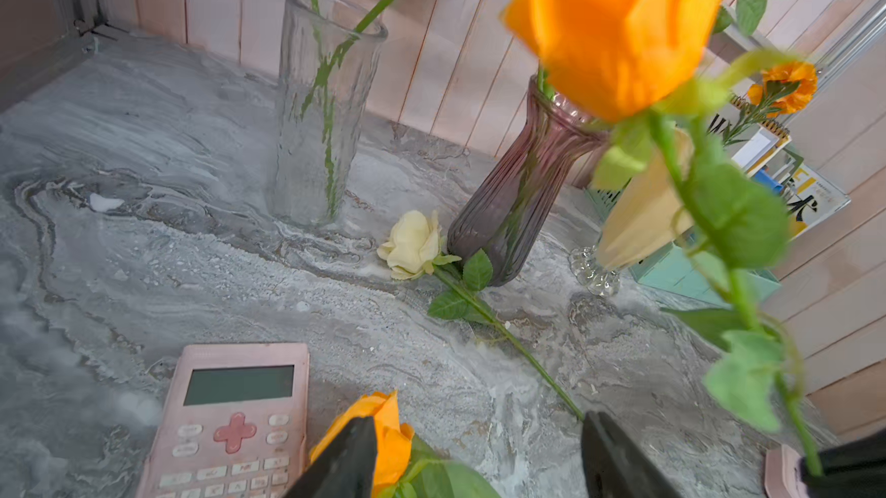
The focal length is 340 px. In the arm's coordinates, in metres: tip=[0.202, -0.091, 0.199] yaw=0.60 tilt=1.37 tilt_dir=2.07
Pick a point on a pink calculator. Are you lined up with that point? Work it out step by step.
Pink calculator: pixel (225, 461)
Spot straight below the gripper: below the picture
Error right in the picture: about -0.082 m
Error up in the picture: about 0.033 m
Picture right, in the arm's axes = (cos(yaw), sin(yaw)) = (cos(0.60), sin(0.60)) = (0.825, 0.565)
Picture up, in the arm's axes = (-sin(yaw), cos(yaw)) = (-0.565, 0.825)
Move = error right * picture right + error up * picture up = -0.082 * (0.825, 0.565) + 0.033 * (-0.565, 0.825) = (-0.086, -0.019) m
Goal = tip + move = (0.202, -0.091) + (-0.086, -0.019) = (0.116, -0.110) m
Distance to move = sqrt((-0.086)^2 + (-0.019)^2) = 0.088 m
Lined up (within 0.02 m)? 0.088 >= 0.02, so no
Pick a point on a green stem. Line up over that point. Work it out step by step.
Green stem: pixel (478, 307)
Spot straight below the gripper: below the picture
Error right in the picture: about 0.084 m
Error up in the picture: about 0.197 m
Picture right, in the arm's axes = (cos(yaw), sin(yaw)) = (cos(0.60), sin(0.60)) = (0.825, 0.565)
Picture up, in the arm's axes = (-sin(yaw), cos(yaw)) = (-0.565, 0.825)
Move = error right * picture right + error up * picture up = 0.084 * (0.825, 0.565) + 0.197 * (-0.565, 0.825) = (-0.042, 0.210) m
Goal = tip + move = (0.202, -0.091) + (-0.042, 0.210) = (0.160, 0.119) m
Distance to move = sqrt((-0.042)^2 + 0.210^2) = 0.214 m
Lined up before the move (within 0.02 m)? 0.214 >= 0.02, so no
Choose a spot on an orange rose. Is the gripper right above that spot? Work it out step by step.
Orange rose: pixel (397, 463)
Spot straight below the gripper: below the picture
Error right in the picture: about 0.010 m
Error up in the picture: about 0.033 m
Picture right, in the arm's axes = (cos(yaw), sin(yaw)) = (cos(0.60), sin(0.60)) = (0.825, 0.565)
Picture up, in the arm's axes = (-sin(yaw), cos(yaw)) = (-0.565, 0.825)
Move = error right * picture right + error up * picture up = 0.010 * (0.825, 0.565) + 0.033 * (-0.565, 0.825) = (-0.010, 0.033) m
Goal = tip + move = (0.202, -0.091) + (-0.010, 0.033) = (0.192, -0.058) m
Distance to move = sqrt((-0.010)^2 + 0.033^2) = 0.034 m
Lined up (within 0.02 m)? 0.034 >= 0.02, so no
